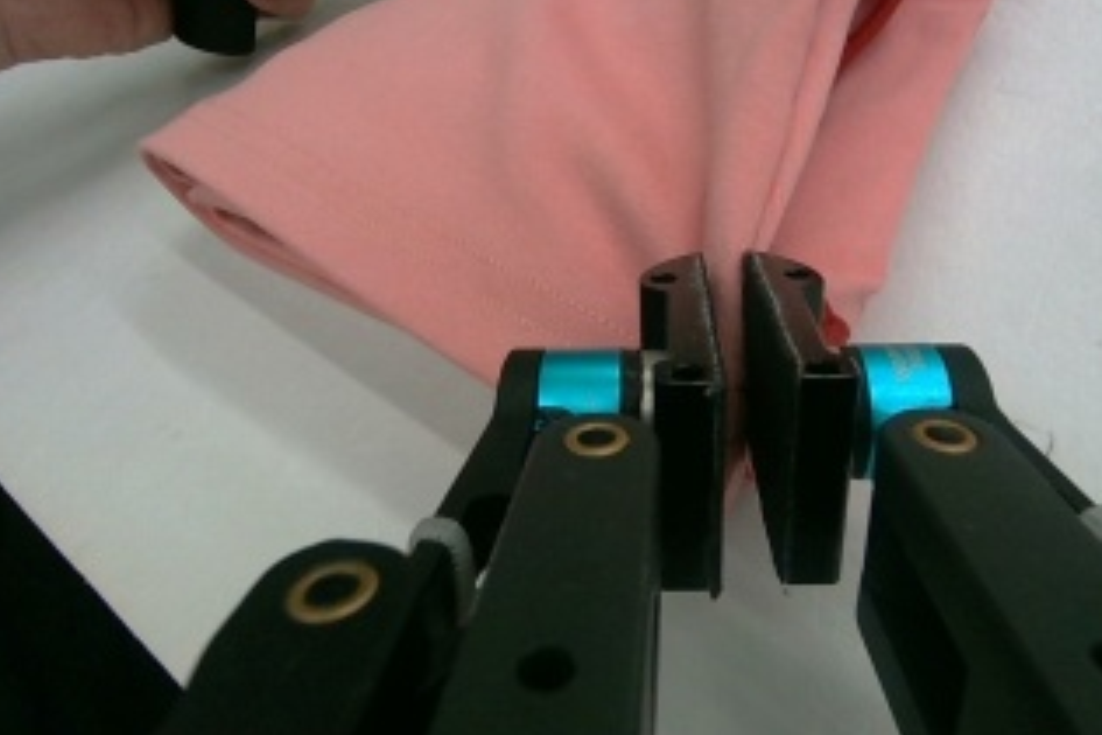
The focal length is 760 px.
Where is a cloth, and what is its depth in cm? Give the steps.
Location: (641, 89)
Edges: (148, 141), (925, 141)
Size in the image = 925 - 148 = 777 px
Actual size ≈ 17.8 cm
Depth = focal length * actual size / size in the image = 760 * 17.8 / 777 = 17.4 cm
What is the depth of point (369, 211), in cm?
16.5
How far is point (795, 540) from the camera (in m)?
0.083
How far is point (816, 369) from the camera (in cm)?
7.8
